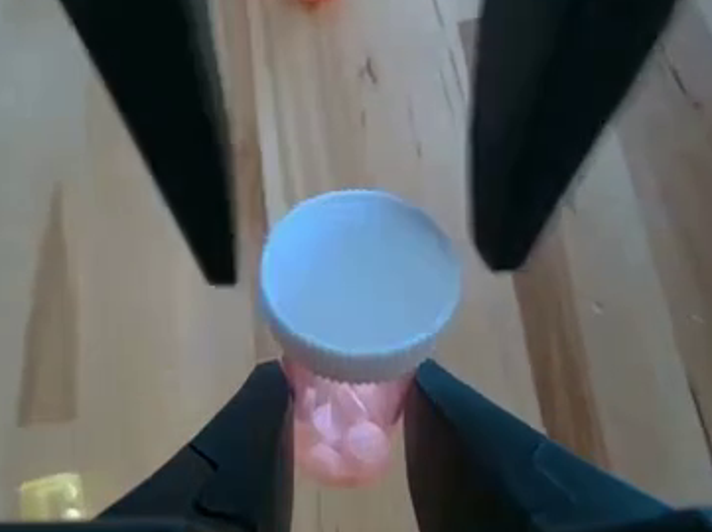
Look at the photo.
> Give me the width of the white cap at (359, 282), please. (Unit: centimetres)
2.4
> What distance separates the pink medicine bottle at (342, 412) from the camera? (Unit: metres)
0.099
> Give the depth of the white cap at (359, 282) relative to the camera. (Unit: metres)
0.080
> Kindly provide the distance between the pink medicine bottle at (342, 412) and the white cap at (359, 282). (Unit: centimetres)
2.8
